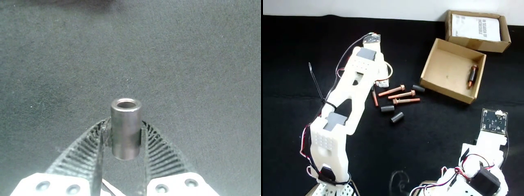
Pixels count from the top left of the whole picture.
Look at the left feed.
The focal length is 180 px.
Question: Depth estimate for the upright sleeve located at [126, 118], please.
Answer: About 11.3 cm from the camera.

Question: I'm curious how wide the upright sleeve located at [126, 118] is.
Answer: Around 1.9 cm across.

